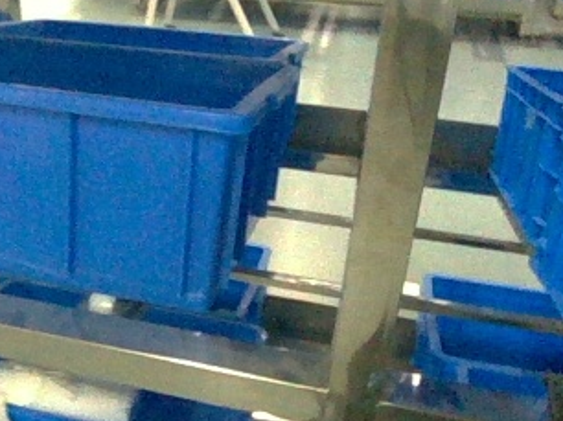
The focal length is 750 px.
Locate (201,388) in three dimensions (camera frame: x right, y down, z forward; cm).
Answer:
(-6.2, 13.7, 56.8)

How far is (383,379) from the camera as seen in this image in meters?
0.535

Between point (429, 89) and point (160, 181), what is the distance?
225 mm

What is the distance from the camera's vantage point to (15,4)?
1235 millimetres

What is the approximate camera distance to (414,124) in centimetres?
44.6

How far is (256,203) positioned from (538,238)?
283 millimetres

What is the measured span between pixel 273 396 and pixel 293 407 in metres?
0.017

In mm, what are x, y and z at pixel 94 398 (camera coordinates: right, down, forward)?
(-216, 217, 840)

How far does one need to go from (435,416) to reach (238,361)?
14.7 cm

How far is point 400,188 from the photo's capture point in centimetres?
46.4

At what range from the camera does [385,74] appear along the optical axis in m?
0.434

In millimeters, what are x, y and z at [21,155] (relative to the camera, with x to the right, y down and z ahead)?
(-210, -45, 580)

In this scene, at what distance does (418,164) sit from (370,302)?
0.103 meters

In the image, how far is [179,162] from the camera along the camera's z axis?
1.838 ft

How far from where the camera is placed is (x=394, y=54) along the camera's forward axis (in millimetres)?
428

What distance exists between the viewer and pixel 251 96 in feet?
2.011

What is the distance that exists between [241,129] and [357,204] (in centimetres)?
11.7

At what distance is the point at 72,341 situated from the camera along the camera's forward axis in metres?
0.571
